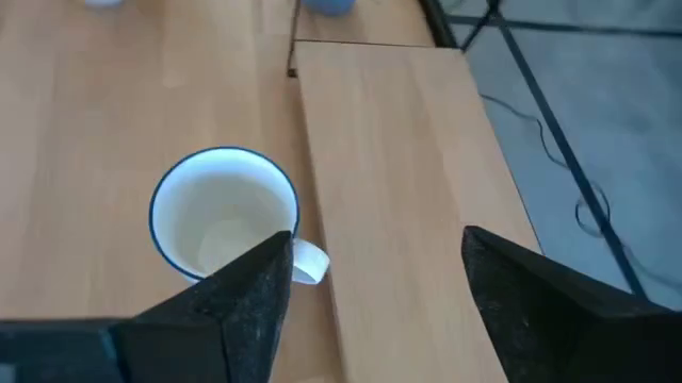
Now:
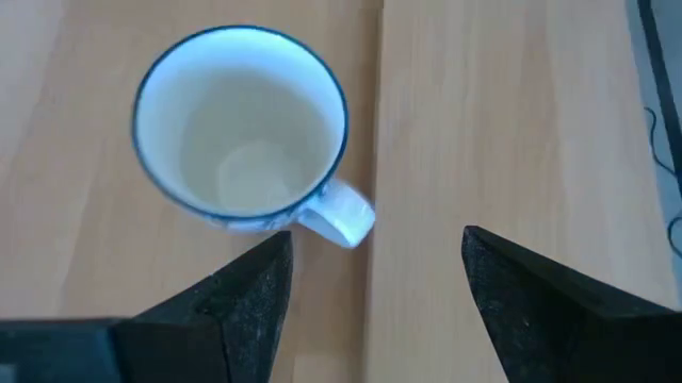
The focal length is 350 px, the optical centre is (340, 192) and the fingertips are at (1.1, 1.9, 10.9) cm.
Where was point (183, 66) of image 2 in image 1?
[187, 174]
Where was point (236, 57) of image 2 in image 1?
[222, 167]
